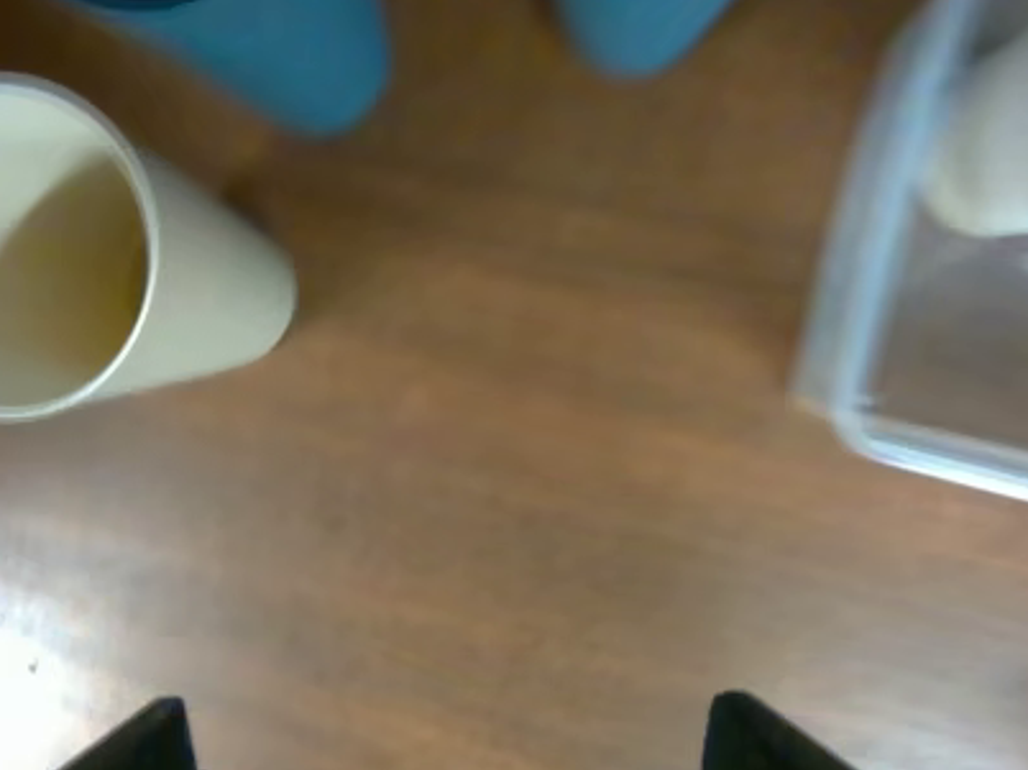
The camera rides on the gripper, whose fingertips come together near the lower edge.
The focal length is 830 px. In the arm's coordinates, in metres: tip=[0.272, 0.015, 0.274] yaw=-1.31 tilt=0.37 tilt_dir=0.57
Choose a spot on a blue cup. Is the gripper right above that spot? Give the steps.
Blue cup: at (285, 42)
Going straight down, the gripper lands at: (531, 454)
Gap right in the image ≈ -0.076 m
Gap up in the image ≈ 0.141 m
Image right, in the arm's axes = (cos(yaw), sin(yaw)) = (cos(-1.31), sin(-1.31)) = (0.258, -0.966)
Image up, in the arm's axes = (-sin(yaw), cos(yaw)) = (0.966, 0.258)
Move = gap right * image right + gap up * image up = -0.076 * (0.258, -0.966) + 0.141 * (0.966, 0.258) = (0.117, 0.110) m
New position = tip + move = (0.272, 0.015) + (0.117, 0.110) = (0.389, 0.125) m
Distance to move = sqrt(0.117^2 + 0.110^2) = 0.161 m
Lined up (within 0.02 m)? 0.161 >= 0.02, so no
